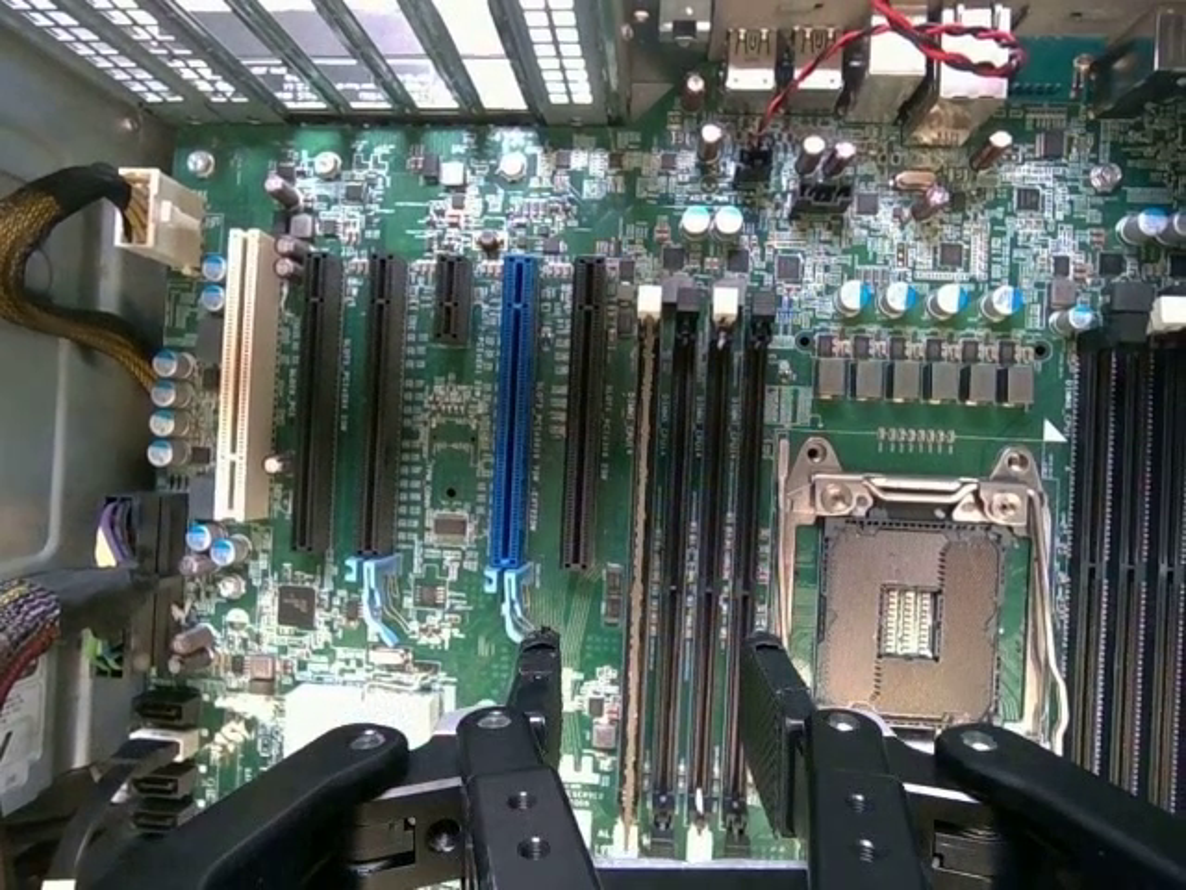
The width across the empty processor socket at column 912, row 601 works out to 4.8 centimeters.
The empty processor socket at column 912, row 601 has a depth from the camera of 20.6 centimeters.
